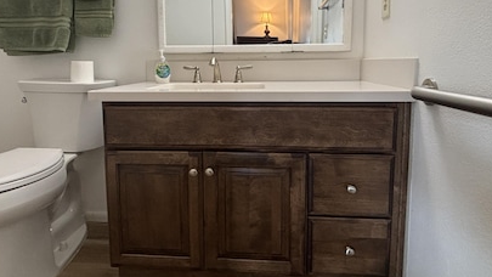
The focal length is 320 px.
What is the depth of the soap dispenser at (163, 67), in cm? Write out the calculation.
Edges: (162, 50), (160, 83)
Physical span ≈ 16.0 cm
Span in pixels = sqrt((162 - 160)^2 + (83 - 50)^2) = 33 px
Depth = focal length * physical span / span in pixels = 320 * 16.0 / 33 = 155.2 cm
